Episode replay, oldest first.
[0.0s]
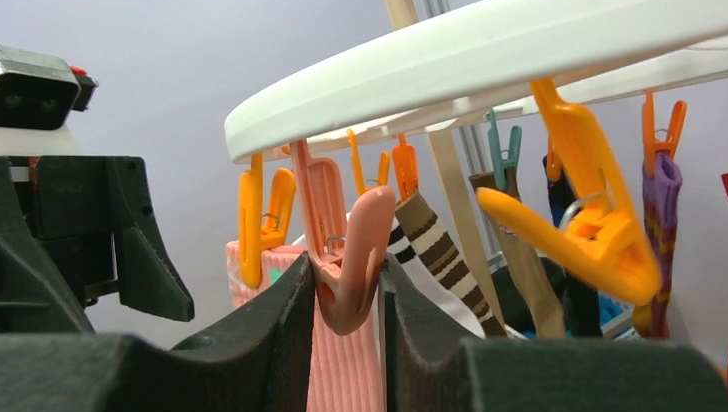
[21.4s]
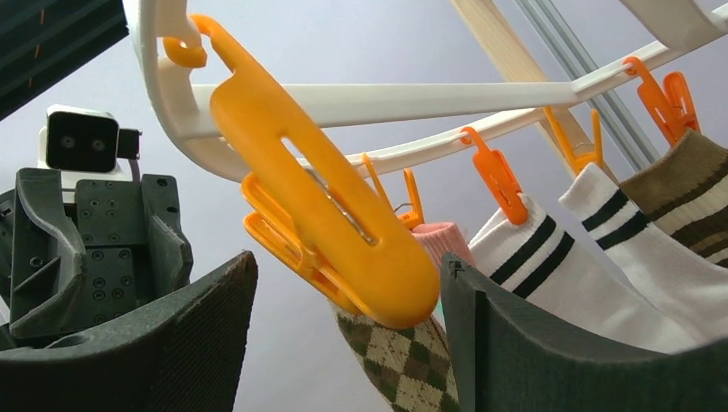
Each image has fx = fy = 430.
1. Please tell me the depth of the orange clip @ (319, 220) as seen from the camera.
Approximately 0.121 metres.
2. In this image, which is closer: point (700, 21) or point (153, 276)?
Point (700, 21).
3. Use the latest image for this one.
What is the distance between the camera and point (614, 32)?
Approximately 0.705 metres.
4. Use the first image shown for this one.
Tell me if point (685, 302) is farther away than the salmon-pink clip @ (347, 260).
Yes.
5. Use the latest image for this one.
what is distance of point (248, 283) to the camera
Approximately 0.135 metres.
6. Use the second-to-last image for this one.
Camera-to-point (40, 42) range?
Approximately 0.615 metres.
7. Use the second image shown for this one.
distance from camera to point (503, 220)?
Approximately 0.262 metres.
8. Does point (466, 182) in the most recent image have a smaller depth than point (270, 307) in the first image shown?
No.
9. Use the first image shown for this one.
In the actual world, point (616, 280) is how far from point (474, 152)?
Approximately 0.763 metres.
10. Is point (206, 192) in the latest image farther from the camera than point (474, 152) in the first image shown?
No.
